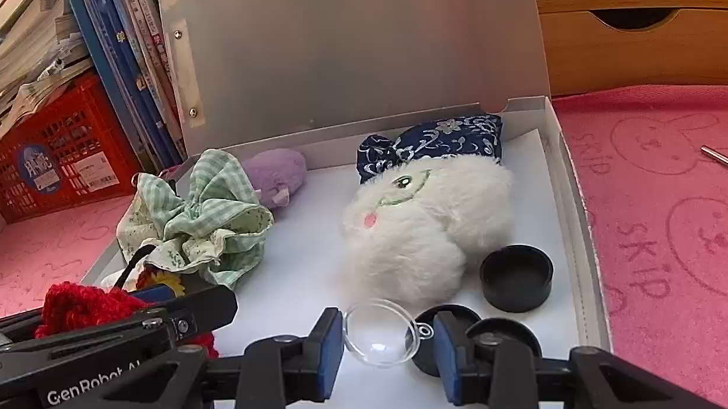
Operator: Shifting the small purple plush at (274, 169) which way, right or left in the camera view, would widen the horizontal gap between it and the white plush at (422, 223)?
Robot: left
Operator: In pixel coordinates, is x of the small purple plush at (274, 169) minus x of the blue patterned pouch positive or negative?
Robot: negative
